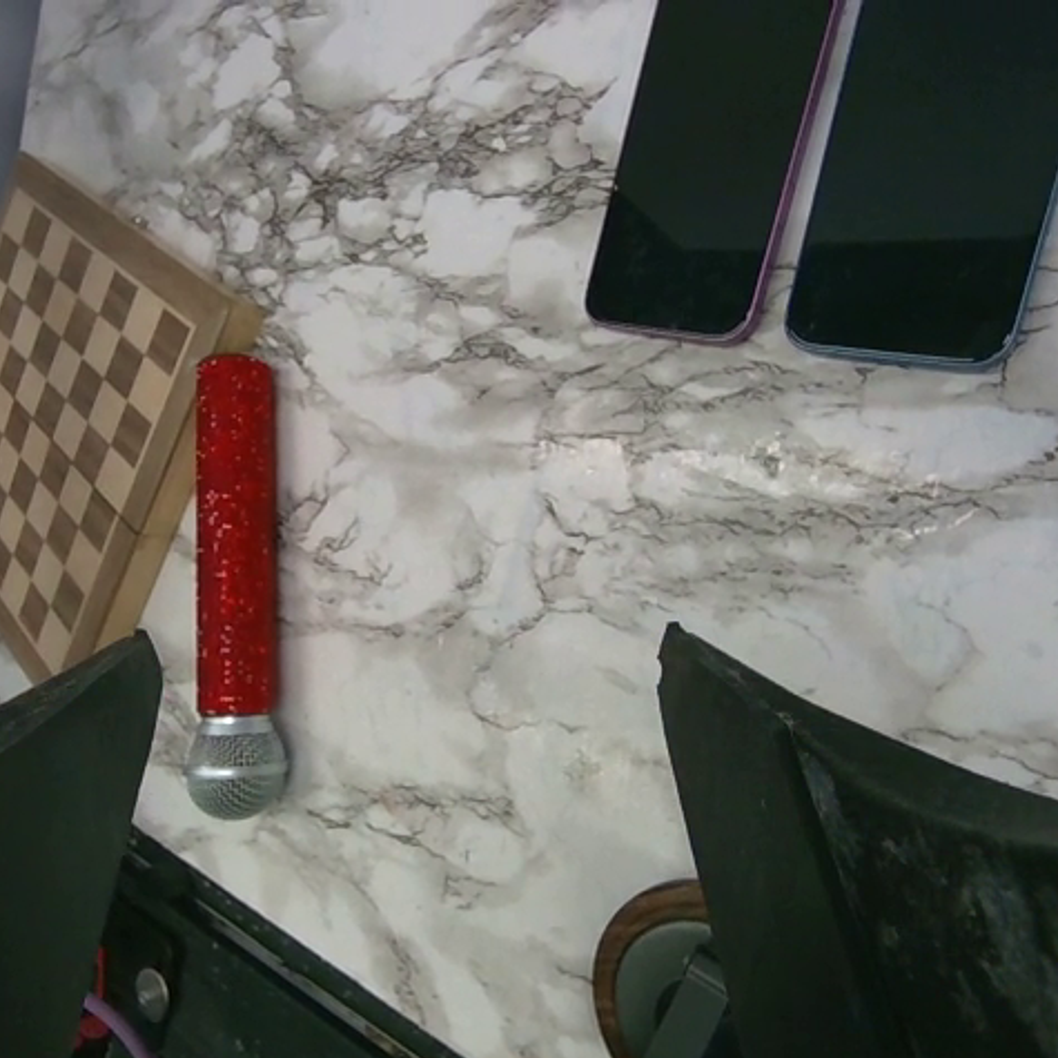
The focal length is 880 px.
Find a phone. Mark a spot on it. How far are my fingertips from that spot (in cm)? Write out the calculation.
Where the fingertips would meet: pixel (406, 655), depth: about 14.9 cm
Phone: pixel (958, 105), depth: about 27.2 cm
Ahead = object depth - fingertip depth = 27.2 - 14.9 = 12.3 cm
Right of the fingertips: about 16.9 cm
Down from the fingertips: about -15.6 cm
Distance = sqrt(ahead^2 + right^2 + down^2) = sqrt(12.3^2 + 16.9^2 + (-15.6)^2) = 26.1 cm
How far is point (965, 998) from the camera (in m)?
0.07
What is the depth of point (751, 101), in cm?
31.3
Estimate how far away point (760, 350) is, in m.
0.32
